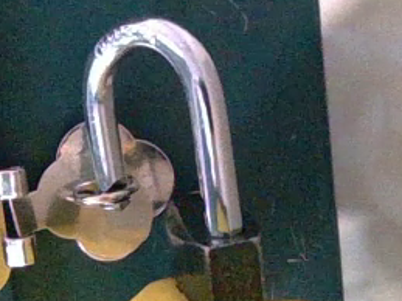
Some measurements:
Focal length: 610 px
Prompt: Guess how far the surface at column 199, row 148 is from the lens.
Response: It's about 81 mm away.

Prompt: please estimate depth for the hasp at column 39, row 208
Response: 97 mm, roughly.

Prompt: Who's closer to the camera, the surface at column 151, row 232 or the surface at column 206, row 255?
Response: Pretty sure it's the surface at column 206, row 255.

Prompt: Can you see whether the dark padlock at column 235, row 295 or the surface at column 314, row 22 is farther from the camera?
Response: The surface at column 314, row 22, by depth.

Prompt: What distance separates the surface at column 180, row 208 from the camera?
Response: Roughly 93 mm.

